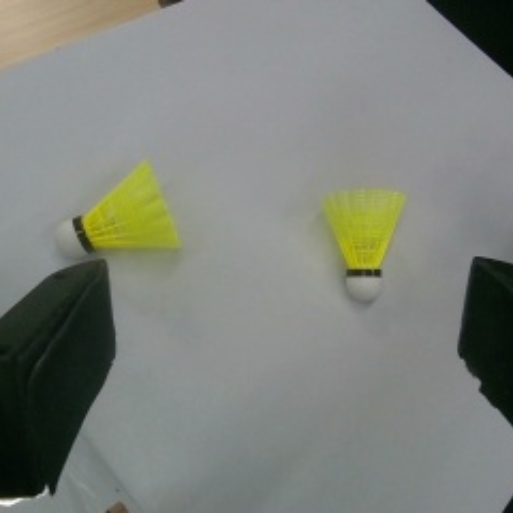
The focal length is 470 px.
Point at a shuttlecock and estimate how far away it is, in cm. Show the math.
Pixel: (362, 210)
Edges: (364, 189), (364, 300)
Span in pixels = 300 - 189 = 111 px
Real span ≈ 8.2 cm
Distance from the camera = focal length × real span / span in pixels = 470 × 8.2 / 111 = 34.7 cm
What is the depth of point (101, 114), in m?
0.375
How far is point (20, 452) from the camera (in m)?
0.065
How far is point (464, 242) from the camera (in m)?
0.409
